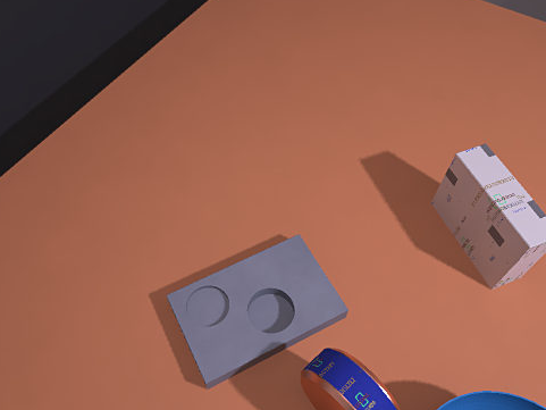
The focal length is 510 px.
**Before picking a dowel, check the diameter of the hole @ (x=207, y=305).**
0.041 m

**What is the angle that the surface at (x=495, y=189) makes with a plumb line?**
90°

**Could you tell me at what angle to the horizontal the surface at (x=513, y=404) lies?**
76°

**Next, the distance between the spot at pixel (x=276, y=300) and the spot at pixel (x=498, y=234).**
0.217 m

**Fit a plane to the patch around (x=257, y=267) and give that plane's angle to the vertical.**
90°

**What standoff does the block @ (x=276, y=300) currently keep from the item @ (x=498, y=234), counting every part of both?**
0.149 m

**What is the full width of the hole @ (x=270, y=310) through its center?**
0.045 m

